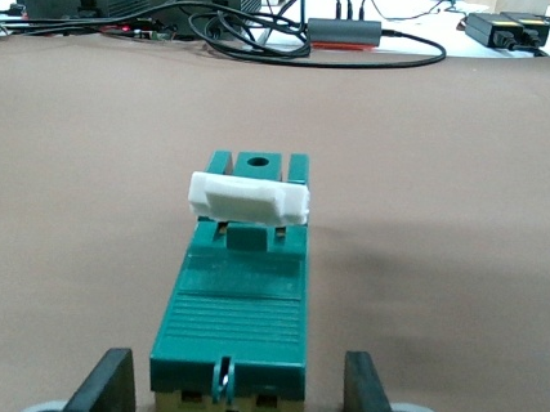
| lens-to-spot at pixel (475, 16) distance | 28 inches |
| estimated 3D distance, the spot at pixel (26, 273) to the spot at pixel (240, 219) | 4 inches |
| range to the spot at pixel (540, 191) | 11 inches |
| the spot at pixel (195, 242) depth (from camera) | 7 inches |
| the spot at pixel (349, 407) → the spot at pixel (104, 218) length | 6 inches |
